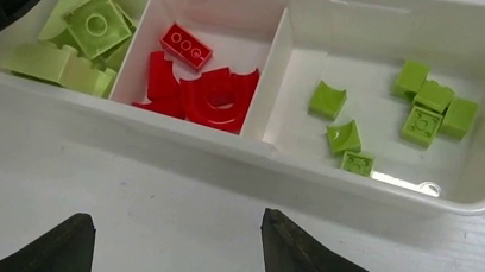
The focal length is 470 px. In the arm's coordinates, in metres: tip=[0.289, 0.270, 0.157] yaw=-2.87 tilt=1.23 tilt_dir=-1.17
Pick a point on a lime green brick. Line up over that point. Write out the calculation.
Lime green brick: at (327, 101)
Spot straight below the gripper: (262, 267)
Error right in the image ≈ 0.045 m
Error up in the image ≈ 0.091 m
Image right, in the arm's axes = (cos(yaw), sin(yaw)) = (cos(-2.87), sin(-2.87)) = (-0.963, -0.268)
Image up, in the arm's axes = (-sin(yaw), cos(yaw)) = (0.268, -0.963)
Move = error right · image right + error up · image up = 0.045 · (-0.963, -0.268) + 0.091 · (0.268, -0.963) = (-0.019, -0.100) m
New position = tip + move = (0.289, 0.270) + (-0.019, -0.100) = (0.270, 0.170) m
Length of the move = √((-0.019)² + (-0.100)²) = 0.102 m
Lined up to begin with (within 0.02 m)? 0.102 ≥ 0.02, so no
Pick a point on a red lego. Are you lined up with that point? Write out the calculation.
Red lego: at (180, 42)
Spot straight below the gripper: (262, 267)
Error right in the image ≈ -0.040 m
Error up in the image ≈ 0.142 m
Image right, in the arm's axes = (cos(yaw), sin(yaw)) = (cos(-2.87), sin(-2.87)) = (-0.963, -0.268)
Image up, in the arm's axes = (-sin(yaw), cos(yaw)) = (0.268, -0.963)
Move = error right · image right + error up · image up = -0.040 · (-0.963, -0.268) + 0.142 · (0.268, -0.963) = (0.077, -0.126) m
New position = tip + move = (0.289, 0.270) + (0.077, -0.126) = (0.366, 0.144) m
Length of the move = √(0.077² + (-0.126)²) = 0.148 m
Lined up (within 0.02 m)? 0.148 ≥ 0.02, so no
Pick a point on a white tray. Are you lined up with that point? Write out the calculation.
White tray: at (303, 27)
Spot straight below the gripper: (262, 267)
Error right in the image ≈ 0.037 m
Error up in the image ≈ 0.134 m
Image right, in the arm's axes = (cos(yaw), sin(yaw)) = (cos(-2.87), sin(-2.87)) = (-0.963, -0.268)
Image up, in the arm's axes = (-sin(yaw), cos(yaw)) = (0.268, -0.963)
Move = error right · image right + error up · image up = 0.037 · (-0.963, -0.268) + 0.134 · (0.268, -0.963) = (0.000, -0.139) m
New position = tip + move = (0.289, 0.270) + (0.000, -0.139) = (0.289, 0.131) m
Length of the move = √(0.000² + (-0.139)²) = 0.139 m
Lined up (within 0.02 m)? 0.139 ≥ 0.02, so no
